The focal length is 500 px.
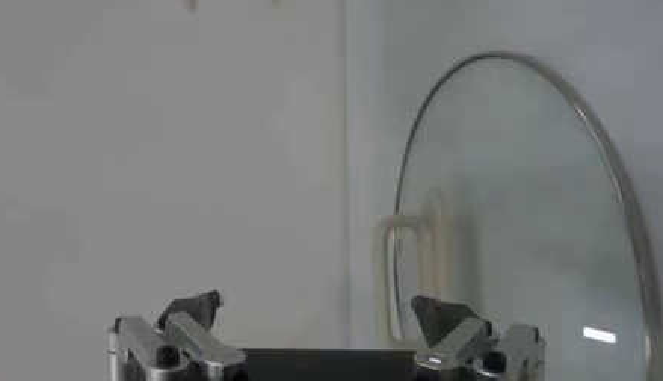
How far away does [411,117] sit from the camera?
0.445m

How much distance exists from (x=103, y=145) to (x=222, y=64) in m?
0.185

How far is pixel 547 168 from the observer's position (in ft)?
0.893

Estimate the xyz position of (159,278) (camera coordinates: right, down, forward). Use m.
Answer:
(-0.223, 0.114, 0.630)

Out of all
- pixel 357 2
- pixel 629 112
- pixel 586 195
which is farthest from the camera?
pixel 357 2

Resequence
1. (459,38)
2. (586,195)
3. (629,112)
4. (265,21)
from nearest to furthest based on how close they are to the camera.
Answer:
(629,112), (586,195), (459,38), (265,21)

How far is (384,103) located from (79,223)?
16.11 inches

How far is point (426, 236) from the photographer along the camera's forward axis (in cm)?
42.4

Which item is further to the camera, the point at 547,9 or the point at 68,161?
the point at 68,161

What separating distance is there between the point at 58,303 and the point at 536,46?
610 mm

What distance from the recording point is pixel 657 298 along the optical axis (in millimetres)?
212

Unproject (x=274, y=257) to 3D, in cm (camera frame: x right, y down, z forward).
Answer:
(-7.7, 8.8, 65.3)

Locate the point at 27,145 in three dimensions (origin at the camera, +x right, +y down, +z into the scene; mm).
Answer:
(-383, -56, 597)

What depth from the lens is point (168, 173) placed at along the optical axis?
627 millimetres

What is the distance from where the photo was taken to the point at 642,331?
22.0cm

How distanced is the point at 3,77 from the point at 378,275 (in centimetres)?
51.8

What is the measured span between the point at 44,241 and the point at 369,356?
0.572 m

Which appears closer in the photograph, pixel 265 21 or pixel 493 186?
pixel 493 186

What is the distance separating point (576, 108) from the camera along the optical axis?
24.6cm

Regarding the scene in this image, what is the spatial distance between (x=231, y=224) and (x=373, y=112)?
0.240m

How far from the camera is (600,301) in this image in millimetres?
242

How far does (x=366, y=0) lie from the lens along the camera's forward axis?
54.5cm

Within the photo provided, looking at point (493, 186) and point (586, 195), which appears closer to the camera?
point (586, 195)
